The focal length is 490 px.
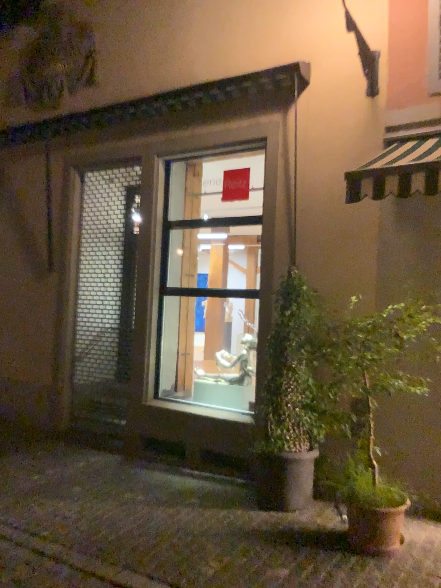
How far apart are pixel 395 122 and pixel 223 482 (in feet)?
12.8

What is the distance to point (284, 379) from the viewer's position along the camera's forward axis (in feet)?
14.9

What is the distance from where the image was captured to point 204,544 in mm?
3713

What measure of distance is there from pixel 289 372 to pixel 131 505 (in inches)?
73.5

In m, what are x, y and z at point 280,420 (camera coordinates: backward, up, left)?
(-4.53, -1.22, -0.56)

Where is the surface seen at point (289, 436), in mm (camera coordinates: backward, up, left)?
(-4457, -1342, -630)

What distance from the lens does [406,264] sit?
450 cm

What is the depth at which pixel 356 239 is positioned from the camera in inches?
187

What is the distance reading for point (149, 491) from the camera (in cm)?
477

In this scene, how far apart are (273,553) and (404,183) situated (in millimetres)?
2758

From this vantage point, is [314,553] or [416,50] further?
[416,50]

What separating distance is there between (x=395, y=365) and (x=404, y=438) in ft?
3.54

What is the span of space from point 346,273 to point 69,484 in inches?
137

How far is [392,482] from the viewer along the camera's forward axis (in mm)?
4438

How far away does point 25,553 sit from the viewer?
11.8 ft

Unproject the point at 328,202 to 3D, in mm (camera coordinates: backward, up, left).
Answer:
(-4980, 861, -1097)

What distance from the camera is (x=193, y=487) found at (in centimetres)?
484

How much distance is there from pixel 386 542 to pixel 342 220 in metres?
2.80

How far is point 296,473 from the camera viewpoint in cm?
431
